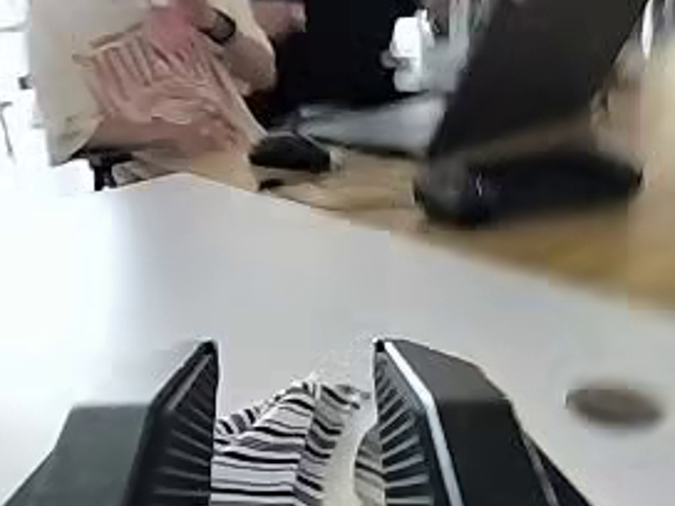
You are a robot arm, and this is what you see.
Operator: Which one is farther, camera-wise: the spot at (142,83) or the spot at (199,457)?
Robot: The spot at (142,83).
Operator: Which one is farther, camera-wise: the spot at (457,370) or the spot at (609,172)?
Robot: The spot at (609,172).
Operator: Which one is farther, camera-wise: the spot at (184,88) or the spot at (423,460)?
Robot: The spot at (184,88).
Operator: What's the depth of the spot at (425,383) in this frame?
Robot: 81mm.
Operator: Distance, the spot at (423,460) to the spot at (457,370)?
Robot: 15mm.
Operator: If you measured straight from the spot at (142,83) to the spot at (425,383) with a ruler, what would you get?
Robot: 1123mm.
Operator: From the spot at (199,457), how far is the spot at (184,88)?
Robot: 1115mm.
